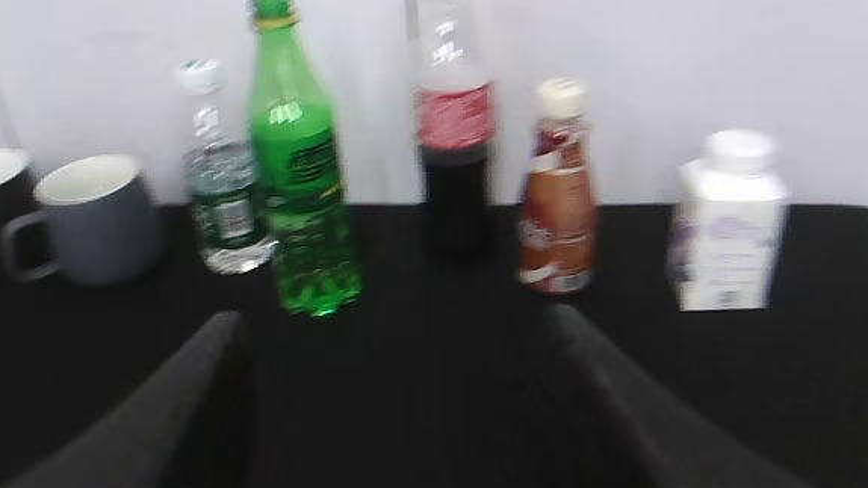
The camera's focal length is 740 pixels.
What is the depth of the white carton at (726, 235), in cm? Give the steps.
Actual span ~ 12.1 cm
Edges: (715, 310), (743, 129)
Apparent span = sqrt((743 - 715)**2 + (310 - 129)**2) = 183 px
Depth = focal length * actual span / apparent span = 740 * 12.1 / 183 = 48.9 cm
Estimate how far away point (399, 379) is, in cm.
47.1
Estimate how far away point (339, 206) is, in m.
0.51
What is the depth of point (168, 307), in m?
0.56
